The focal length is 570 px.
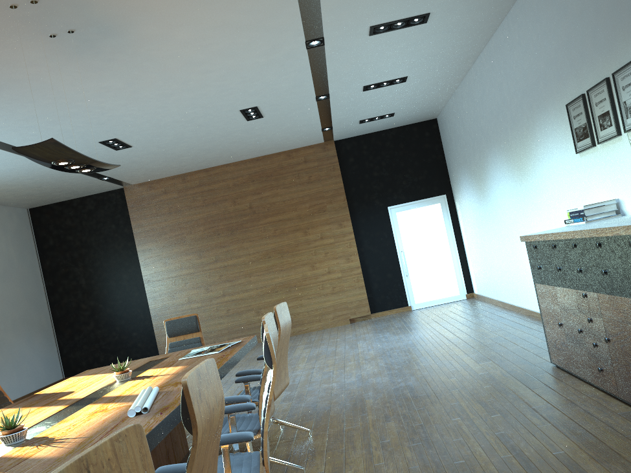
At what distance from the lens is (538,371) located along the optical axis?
16.9 feet

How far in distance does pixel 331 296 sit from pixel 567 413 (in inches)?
307

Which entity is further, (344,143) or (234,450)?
(344,143)

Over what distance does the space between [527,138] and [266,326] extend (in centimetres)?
497

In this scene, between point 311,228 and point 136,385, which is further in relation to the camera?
point 311,228

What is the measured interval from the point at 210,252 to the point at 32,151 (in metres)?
7.75

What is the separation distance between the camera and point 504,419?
4083mm

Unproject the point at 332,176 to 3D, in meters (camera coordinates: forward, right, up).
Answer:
(11.67, 0.34, 1.22)

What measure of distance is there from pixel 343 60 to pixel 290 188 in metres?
4.87

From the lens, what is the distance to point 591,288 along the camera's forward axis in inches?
159

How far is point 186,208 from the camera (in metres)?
11.8

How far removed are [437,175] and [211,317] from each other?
17.8 feet

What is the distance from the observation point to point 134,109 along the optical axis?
722 centimetres

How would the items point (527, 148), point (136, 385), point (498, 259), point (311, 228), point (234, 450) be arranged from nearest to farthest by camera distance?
point (234, 450) → point (136, 385) → point (527, 148) → point (498, 259) → point (311, 228)

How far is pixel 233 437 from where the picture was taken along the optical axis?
8.80 ft

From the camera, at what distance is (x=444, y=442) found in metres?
3.88

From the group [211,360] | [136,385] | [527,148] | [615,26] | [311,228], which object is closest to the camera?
[211,360]

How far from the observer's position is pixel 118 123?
7.66m

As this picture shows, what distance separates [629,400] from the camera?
378 centimetres

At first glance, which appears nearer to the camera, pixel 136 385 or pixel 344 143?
pixel 136 385

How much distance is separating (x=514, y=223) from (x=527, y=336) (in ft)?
6.06

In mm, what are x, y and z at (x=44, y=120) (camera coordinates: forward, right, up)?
(6926, -3232, 1378)

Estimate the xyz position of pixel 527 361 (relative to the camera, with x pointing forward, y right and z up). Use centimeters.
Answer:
(559, 209, -123)
